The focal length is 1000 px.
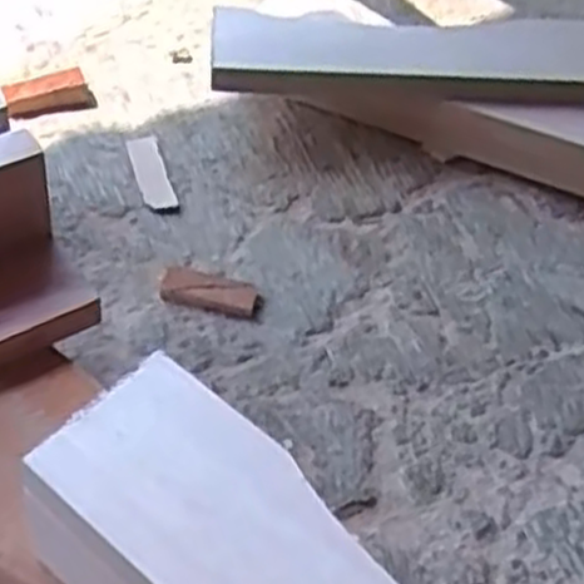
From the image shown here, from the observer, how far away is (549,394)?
656mm

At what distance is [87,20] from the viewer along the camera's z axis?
0.88 metres

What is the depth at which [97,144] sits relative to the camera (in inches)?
30.56

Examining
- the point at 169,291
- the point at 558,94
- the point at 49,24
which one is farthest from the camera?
the point at 49,24

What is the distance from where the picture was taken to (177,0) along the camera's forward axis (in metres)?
0.92

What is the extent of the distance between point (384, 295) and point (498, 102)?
6.84 inches

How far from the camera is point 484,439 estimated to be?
2.068 feet

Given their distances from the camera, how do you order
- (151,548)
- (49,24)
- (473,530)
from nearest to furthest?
1. (151,548)
2. (473,530)
3. (49,24)

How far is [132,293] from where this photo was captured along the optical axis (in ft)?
2.24

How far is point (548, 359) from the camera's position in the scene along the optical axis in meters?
0.68

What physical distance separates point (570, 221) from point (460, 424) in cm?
21.7

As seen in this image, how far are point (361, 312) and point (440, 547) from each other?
0.17m

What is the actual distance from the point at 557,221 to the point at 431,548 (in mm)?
298

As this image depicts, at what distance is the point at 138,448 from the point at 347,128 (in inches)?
17.35

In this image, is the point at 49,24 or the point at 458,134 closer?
the point at 458,134

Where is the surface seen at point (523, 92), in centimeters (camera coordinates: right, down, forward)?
(17.3, -15.0, 75.0)

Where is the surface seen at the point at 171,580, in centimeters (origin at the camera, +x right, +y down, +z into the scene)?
(-4.8, 11.3, 39.6)

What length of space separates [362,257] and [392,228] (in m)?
0.04

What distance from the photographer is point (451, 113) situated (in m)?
0.76

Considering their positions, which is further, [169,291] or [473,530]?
[169,291]

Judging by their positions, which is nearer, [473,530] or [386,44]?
[473,530]

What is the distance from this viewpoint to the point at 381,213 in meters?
0.75

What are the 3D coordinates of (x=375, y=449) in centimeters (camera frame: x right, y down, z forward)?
(5.1, 9.6, 62.0)
